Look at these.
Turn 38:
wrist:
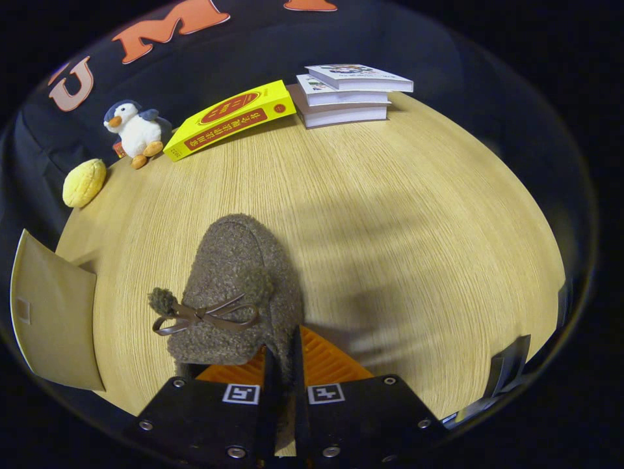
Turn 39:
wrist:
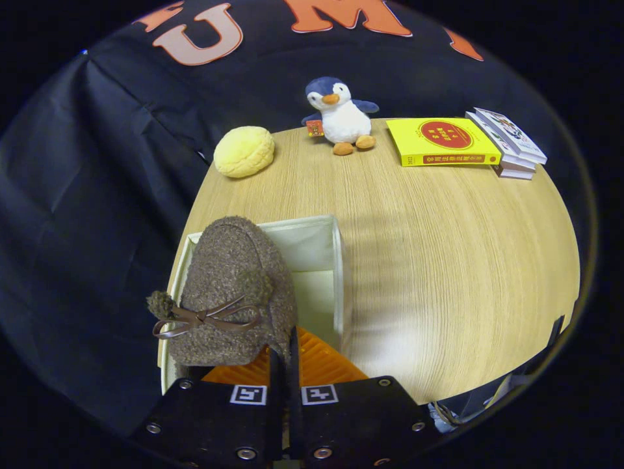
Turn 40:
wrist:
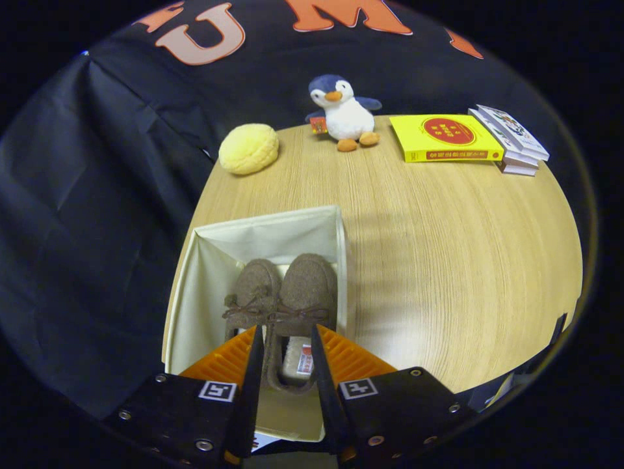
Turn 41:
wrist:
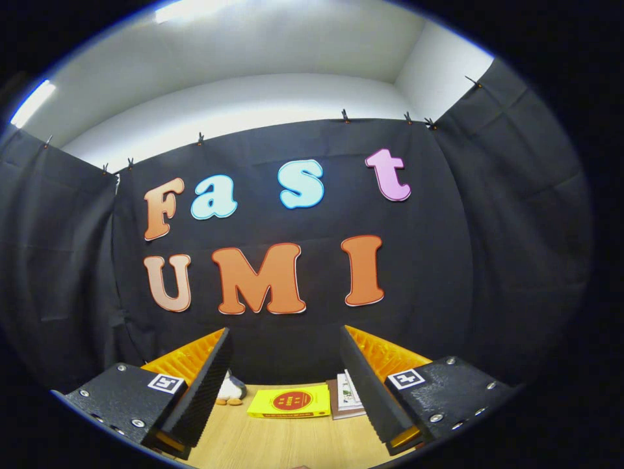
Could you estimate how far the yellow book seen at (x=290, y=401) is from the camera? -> 0.480 meters.
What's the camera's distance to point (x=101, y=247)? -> 0.820 meters.
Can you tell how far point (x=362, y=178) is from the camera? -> 0.876 meters.
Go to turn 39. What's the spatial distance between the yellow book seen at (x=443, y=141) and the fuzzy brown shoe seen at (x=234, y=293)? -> 0.537 meters.
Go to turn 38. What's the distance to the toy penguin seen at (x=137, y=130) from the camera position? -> 0.317 meters.
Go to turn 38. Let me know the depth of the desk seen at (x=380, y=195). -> 0.226 meters.
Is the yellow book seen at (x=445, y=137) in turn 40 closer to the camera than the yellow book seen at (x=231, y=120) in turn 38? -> No.
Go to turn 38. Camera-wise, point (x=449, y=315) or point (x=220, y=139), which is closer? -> Point (x=449, y=315).
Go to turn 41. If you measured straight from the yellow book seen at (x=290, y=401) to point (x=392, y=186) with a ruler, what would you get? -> 1.013 meters.
